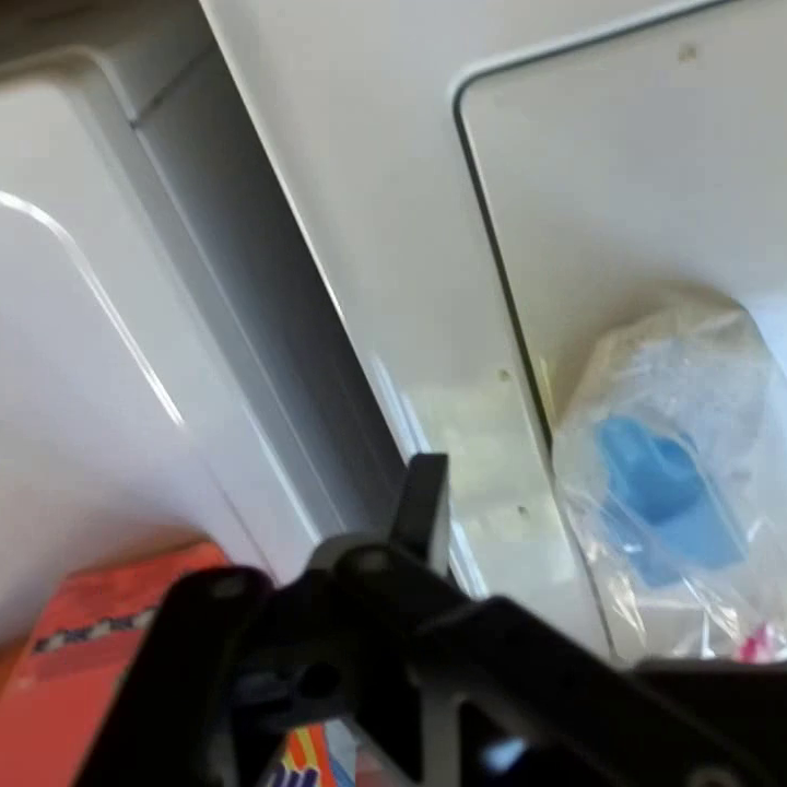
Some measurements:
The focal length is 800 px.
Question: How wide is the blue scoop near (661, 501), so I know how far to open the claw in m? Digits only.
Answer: 0.058

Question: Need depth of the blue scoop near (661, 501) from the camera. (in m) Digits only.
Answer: 0.412

